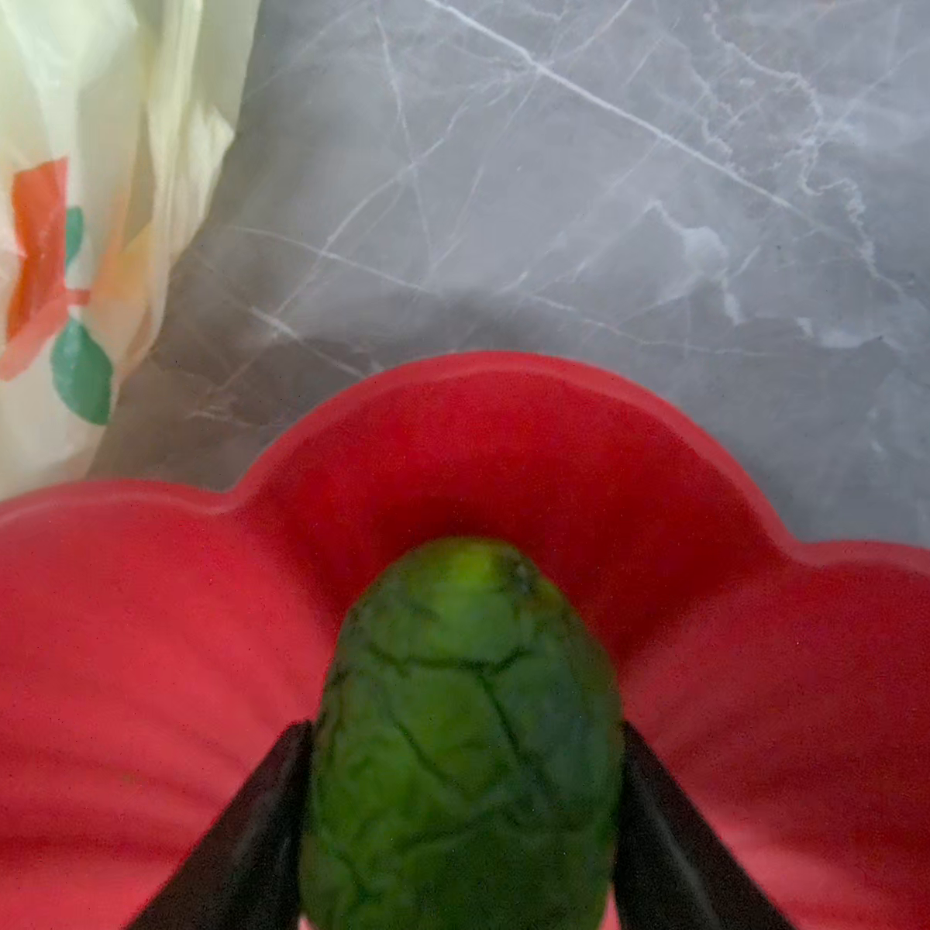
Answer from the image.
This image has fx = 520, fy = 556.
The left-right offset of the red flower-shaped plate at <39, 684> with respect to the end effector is 7 cm left.
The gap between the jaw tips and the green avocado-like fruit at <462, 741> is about 3 cm.
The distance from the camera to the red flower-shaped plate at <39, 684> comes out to 9 cm.
